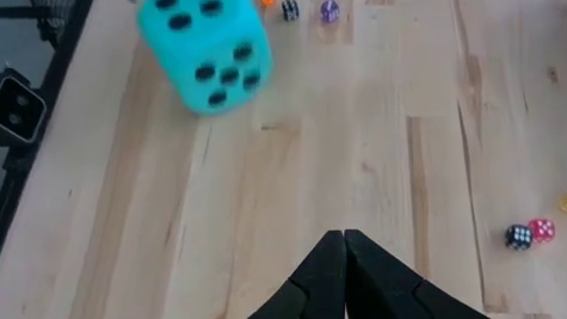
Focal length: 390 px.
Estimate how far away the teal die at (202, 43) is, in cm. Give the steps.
True size ≈ 8.0 cm
Edge pixels: (163, 68), (256, 11)
Size in the image = √((256 − 163)² + (68 − 11)²) = 109 px
Depth = focal length × true size ÷ size in the image = 390 × 8.0 ÷ 109 = 28.6 cm
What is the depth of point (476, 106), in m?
0.324
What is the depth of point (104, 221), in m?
0.305
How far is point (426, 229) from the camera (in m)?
0.285
